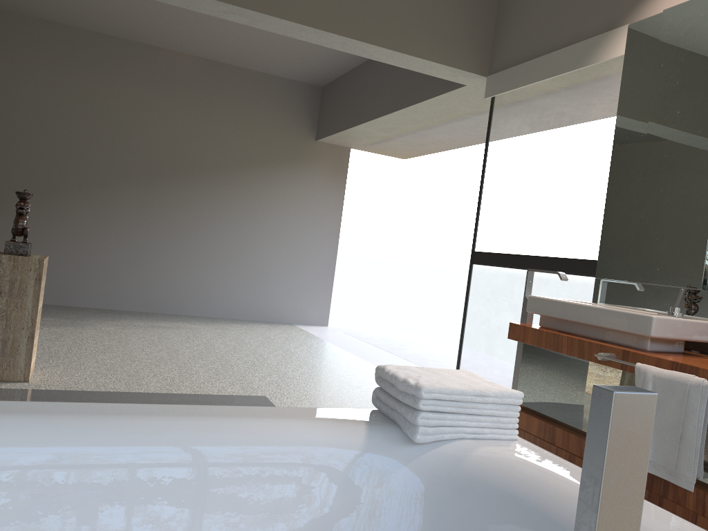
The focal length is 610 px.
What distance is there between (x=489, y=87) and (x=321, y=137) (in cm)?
347

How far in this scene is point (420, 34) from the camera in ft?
13.5

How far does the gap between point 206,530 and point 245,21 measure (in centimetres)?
328

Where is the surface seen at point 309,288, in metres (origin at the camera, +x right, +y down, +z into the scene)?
(-0.57, 0.37, 7.78)

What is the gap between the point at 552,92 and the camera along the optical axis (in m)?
9.38

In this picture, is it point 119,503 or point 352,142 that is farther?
point 352,142

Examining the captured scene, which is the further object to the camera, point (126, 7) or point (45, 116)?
point (45, 116)

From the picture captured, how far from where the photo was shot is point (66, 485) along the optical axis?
49.6 inches

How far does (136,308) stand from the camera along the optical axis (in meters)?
6.98

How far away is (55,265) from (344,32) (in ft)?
14.6

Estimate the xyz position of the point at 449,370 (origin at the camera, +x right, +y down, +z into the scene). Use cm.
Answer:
(28, 33, 182)

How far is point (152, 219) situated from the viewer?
22.9 ft

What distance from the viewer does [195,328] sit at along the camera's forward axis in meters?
6.24

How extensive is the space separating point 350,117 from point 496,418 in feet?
17.9

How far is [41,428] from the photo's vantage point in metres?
1.29

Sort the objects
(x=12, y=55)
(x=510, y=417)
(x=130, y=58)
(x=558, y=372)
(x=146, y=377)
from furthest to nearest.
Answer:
(x=130, y=58)
(x=12, y=55)
(x=146, y=377)
(x=558, y=372)
(x=510, y=417)

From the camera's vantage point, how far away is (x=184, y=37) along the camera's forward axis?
21.3 ft

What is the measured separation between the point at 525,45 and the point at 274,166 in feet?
13.5

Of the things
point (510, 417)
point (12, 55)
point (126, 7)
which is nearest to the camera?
point (510, 417)

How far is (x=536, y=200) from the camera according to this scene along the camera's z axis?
635 centimetres

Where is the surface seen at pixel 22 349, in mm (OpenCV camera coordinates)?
(-1845, 502, 3413)

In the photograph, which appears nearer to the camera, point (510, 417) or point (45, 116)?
point (510, 417)

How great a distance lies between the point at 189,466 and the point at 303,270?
6384mm
